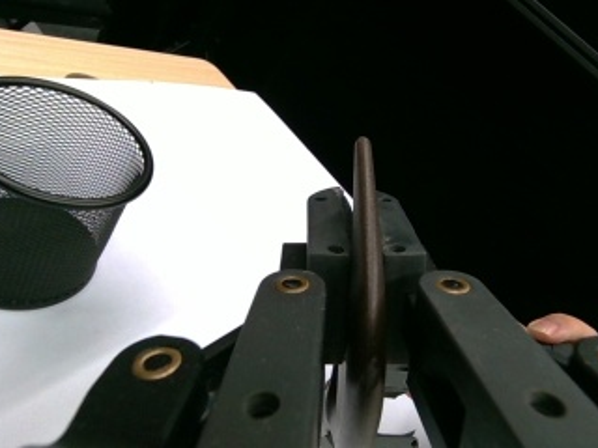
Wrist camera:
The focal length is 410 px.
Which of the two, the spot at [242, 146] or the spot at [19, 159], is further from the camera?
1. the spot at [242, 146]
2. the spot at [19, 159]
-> 1. the spot at [242, 146]
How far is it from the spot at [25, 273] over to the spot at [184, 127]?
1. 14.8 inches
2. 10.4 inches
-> 2. 10.4 inches
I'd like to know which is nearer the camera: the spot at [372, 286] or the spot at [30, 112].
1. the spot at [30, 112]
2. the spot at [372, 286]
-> 2. the spot at [372, 286]
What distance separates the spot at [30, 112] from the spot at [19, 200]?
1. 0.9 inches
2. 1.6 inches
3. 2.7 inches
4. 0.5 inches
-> 3. 2.7 inches
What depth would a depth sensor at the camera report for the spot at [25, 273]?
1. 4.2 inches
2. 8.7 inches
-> 2. 8.7 inches
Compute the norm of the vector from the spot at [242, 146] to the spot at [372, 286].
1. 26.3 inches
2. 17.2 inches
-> 2. 17.2 inches
